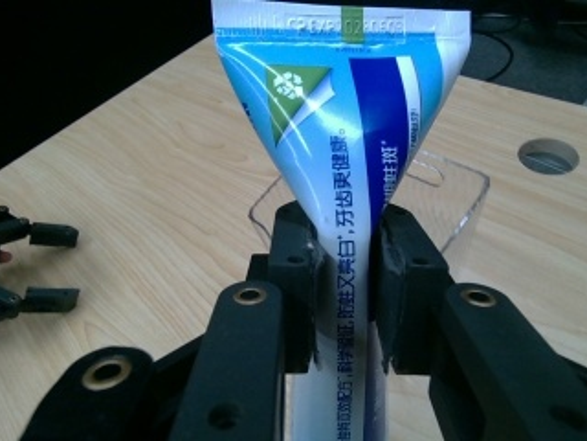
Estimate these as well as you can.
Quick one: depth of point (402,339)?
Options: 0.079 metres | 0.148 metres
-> 0.079 metres
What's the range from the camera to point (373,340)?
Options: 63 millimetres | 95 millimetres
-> 95 millimetres
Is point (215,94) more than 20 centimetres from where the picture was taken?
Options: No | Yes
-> Yes
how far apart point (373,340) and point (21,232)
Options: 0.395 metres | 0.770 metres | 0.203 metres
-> 0.395 metres
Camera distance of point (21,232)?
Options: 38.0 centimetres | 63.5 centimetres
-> 38.0 centimetres
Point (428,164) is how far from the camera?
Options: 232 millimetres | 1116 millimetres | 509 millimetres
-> 232 millimetres
